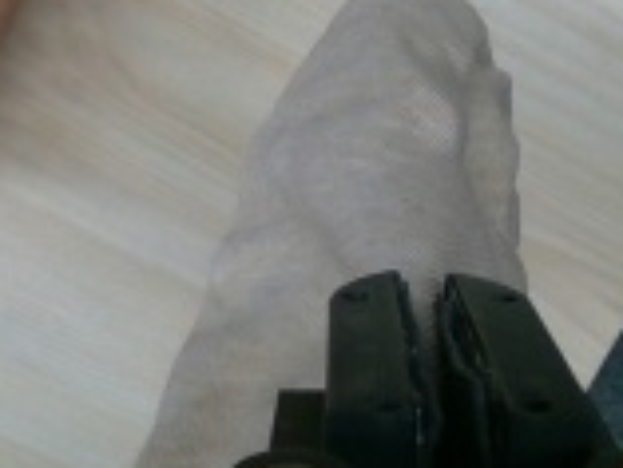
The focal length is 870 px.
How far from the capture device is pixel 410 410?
77mm

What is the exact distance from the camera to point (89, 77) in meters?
0.29

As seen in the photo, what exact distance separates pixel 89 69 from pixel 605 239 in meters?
0.19

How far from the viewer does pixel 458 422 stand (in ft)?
0.29

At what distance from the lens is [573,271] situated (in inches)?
12.08

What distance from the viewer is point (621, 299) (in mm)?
308

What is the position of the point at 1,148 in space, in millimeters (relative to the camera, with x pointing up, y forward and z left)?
(28, 296, 103)

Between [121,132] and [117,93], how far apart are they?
1.3 centimetres

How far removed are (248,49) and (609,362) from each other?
0.81 metres

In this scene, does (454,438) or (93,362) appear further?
(93,362)

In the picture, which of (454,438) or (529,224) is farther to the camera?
(529,224)

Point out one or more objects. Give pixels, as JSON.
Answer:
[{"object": "beige sock", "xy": [363, 196]}]

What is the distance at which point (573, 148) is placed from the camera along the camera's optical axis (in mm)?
302

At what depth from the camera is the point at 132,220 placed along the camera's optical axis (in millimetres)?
300

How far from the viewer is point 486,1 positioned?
29.5cm

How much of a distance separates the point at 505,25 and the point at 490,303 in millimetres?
215

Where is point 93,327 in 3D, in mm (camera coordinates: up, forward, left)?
(-33, 304, 76)
